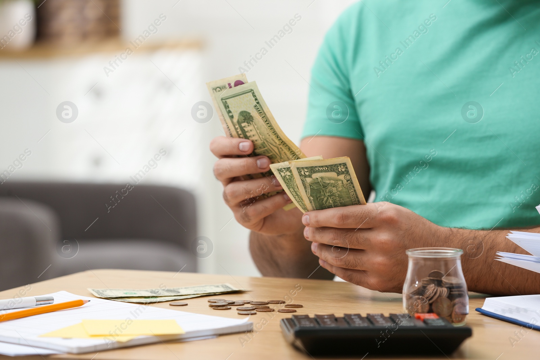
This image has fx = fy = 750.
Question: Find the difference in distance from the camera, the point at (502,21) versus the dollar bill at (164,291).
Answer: Just about 21.2 centimeters.

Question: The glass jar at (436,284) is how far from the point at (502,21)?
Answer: I'd say 53.3 centimeters.

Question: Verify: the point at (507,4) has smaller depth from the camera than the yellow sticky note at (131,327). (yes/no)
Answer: No.

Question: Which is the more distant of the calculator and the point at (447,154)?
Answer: The point at (447,154) is farther.

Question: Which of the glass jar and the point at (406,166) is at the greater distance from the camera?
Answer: Probably the point at (406,166).

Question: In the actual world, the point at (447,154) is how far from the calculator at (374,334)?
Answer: Around 49.3 centimeters, point to point.

